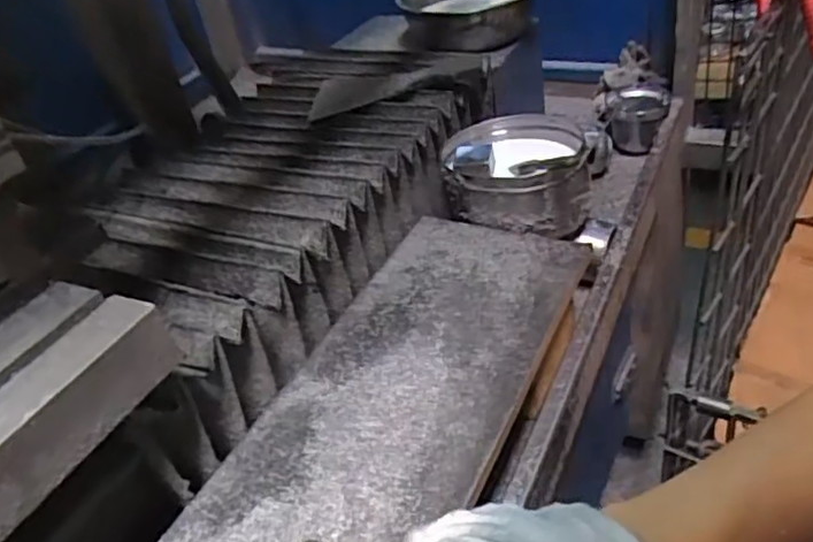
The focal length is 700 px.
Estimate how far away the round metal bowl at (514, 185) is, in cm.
74.6
